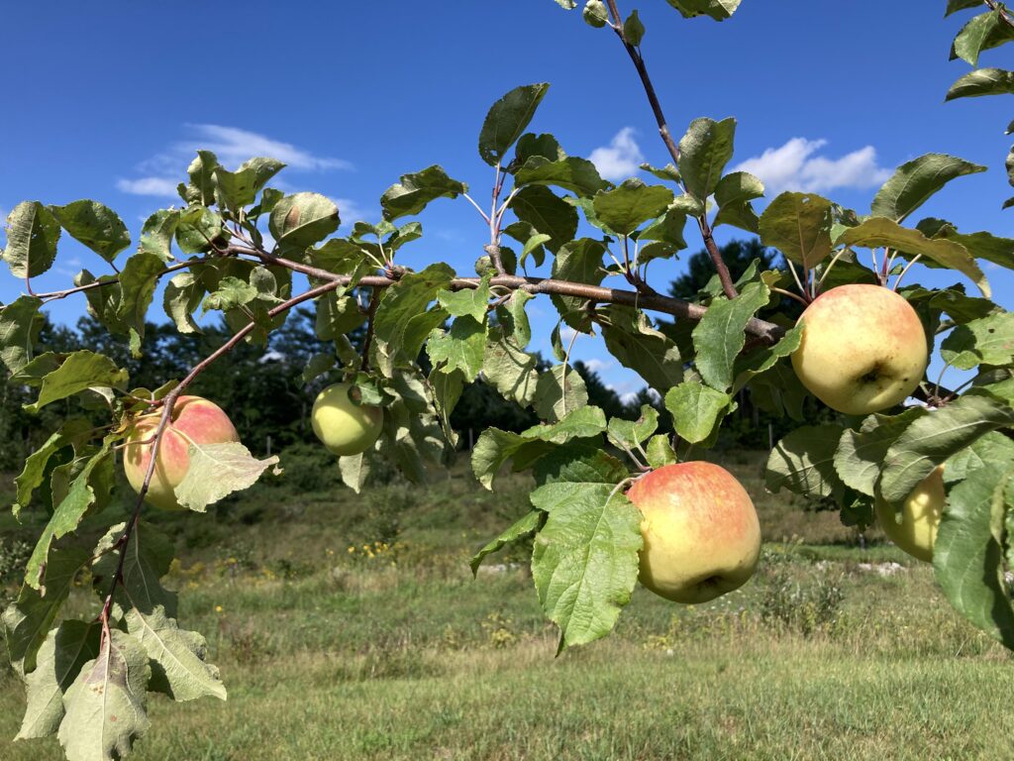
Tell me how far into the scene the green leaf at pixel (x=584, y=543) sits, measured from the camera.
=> roughly 20.5 inches
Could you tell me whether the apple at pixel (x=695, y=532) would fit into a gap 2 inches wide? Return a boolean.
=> false
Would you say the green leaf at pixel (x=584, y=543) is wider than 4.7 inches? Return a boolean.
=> false
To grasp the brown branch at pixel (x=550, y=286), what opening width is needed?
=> roughly 0.4 inches
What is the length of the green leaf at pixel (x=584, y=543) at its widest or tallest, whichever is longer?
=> roughly 3.6 inches
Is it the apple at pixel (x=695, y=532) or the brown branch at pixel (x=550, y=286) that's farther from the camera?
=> the brown branch
